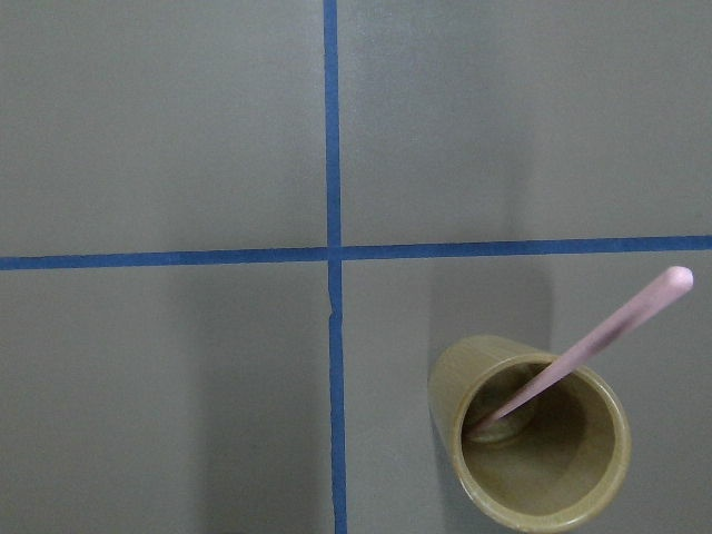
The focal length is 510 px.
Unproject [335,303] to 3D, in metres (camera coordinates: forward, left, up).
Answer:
(0.376, 0.016, -0.028)

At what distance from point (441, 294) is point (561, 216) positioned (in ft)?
0.34

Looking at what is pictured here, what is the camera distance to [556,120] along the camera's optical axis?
1.217ft

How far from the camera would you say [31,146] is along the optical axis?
1.281 ft

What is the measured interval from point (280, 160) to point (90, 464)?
266mm

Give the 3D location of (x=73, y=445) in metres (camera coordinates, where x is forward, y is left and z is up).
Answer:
(0.382, 0.211, -0.134)

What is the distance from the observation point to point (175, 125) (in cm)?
38.6

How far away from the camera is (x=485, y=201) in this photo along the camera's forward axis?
372 millimetres

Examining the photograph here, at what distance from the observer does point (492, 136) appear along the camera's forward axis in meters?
0.37

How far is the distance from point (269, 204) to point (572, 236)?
22.0cm

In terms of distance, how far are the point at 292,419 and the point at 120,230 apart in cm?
19.0

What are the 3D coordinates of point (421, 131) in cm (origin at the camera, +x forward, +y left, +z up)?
(37.6, -4.7, 9.8)

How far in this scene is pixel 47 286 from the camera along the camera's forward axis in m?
0.39

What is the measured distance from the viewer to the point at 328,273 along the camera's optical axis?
1.235 ft

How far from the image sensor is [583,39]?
37.2cm

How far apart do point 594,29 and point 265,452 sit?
0.39 m

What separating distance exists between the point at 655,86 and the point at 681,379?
0.21 metres

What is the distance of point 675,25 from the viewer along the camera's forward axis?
0.37 m
